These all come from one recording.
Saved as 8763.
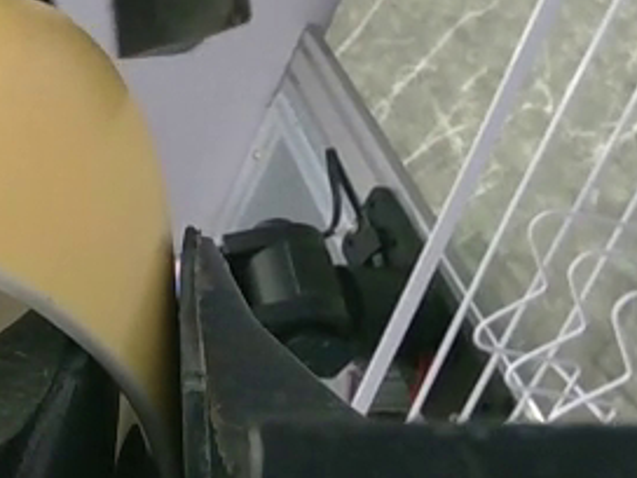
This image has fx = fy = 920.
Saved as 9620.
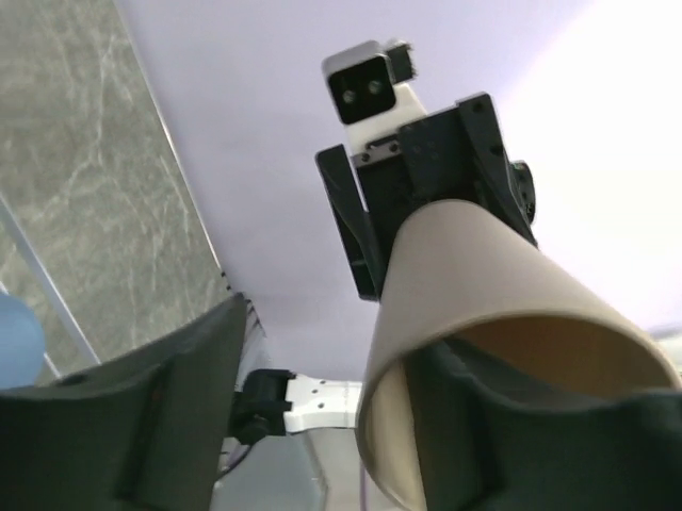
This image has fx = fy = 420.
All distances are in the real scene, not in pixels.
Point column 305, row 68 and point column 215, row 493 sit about 676 mm from each other.
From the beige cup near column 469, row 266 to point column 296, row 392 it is 472 mm.
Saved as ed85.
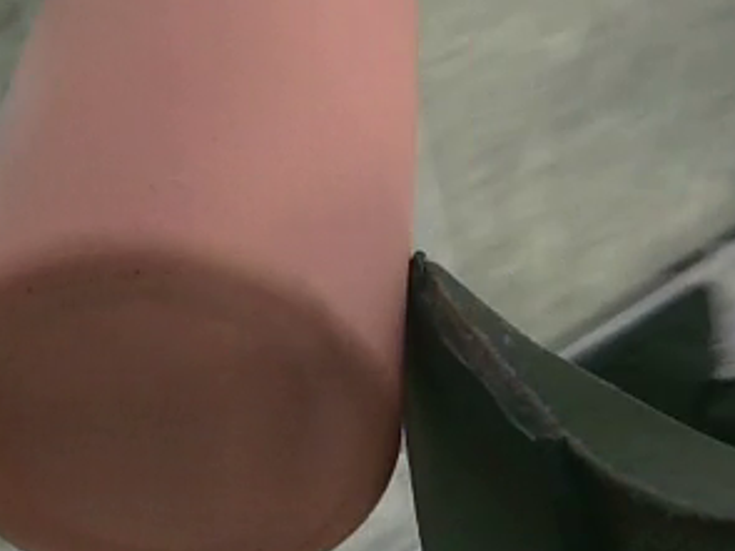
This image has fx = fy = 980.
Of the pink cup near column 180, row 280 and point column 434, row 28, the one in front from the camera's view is the pink cup near column 180, row 280.
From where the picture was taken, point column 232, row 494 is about 120 mm away.
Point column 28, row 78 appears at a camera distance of 136 mm.
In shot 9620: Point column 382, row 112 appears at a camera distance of 285 mm.
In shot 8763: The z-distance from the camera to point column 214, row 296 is 109 mm.
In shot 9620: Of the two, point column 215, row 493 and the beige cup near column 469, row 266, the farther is point column 215, row 493.
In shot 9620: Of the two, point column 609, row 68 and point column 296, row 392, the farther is point column 609, row 68.
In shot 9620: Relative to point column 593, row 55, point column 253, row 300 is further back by 209 mm.
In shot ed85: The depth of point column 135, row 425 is 113 mm.
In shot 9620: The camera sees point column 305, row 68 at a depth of 687 mm.
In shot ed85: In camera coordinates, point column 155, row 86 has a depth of 123 mm.
